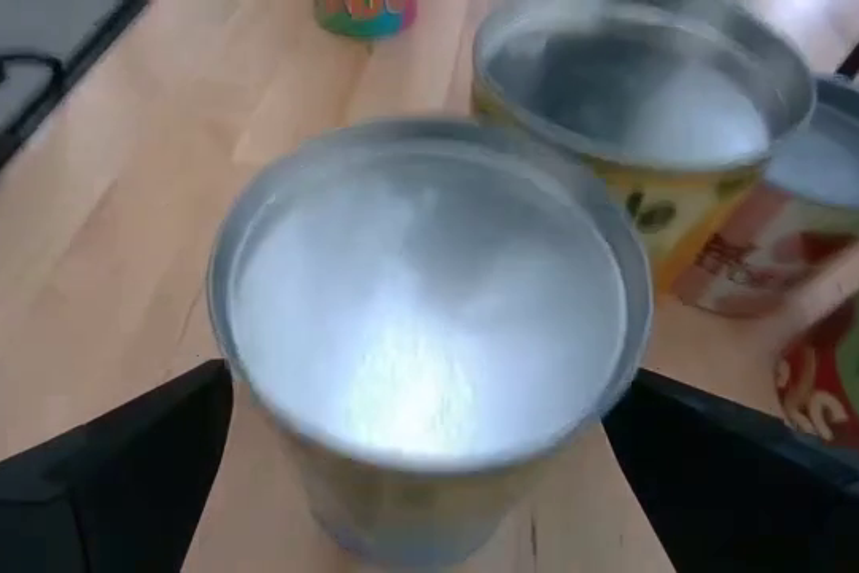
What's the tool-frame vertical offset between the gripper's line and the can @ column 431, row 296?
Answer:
25 millimeters up.
